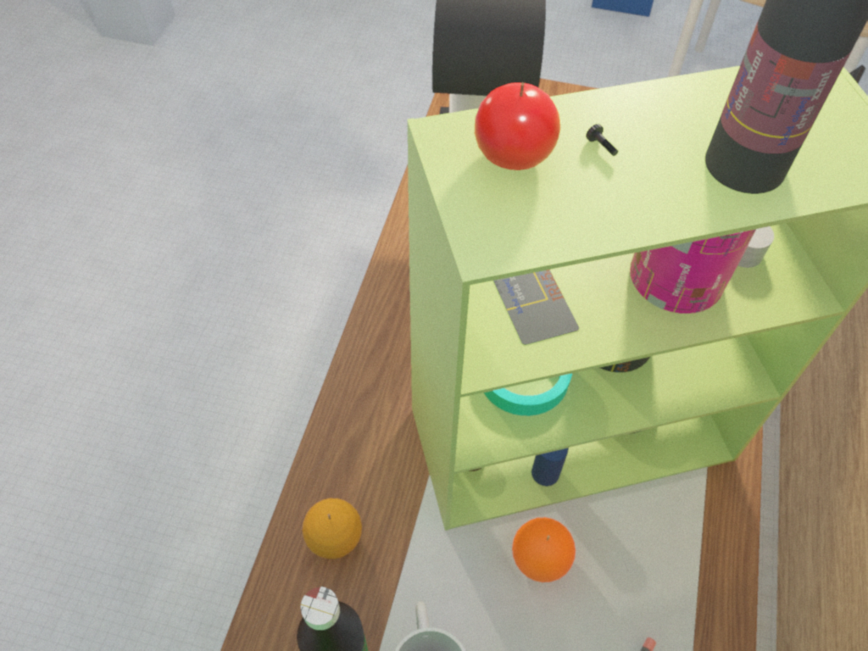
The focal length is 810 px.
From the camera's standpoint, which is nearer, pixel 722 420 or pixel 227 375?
pixel 722 420

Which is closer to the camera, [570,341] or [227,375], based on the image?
[570,341]

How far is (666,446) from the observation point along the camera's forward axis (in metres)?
0.992

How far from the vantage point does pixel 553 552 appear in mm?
858

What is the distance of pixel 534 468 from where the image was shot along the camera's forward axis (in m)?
0.946

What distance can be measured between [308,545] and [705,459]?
0.483 metres

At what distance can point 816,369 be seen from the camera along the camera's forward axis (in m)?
1.593

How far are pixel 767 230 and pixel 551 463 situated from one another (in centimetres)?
34.0

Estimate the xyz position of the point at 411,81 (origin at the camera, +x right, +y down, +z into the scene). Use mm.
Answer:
(-65, -706, 2352)

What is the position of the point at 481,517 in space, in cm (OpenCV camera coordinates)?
(5.5, 22.2, 93.7)

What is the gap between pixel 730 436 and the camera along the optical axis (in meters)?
0.979

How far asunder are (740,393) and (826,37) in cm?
45.5

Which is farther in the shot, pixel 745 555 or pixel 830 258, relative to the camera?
pixel 745 555

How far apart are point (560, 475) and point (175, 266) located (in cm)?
130.0

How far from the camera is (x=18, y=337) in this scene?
1.840 meters

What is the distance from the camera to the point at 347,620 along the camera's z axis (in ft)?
2.341

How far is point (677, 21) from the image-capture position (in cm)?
252.9
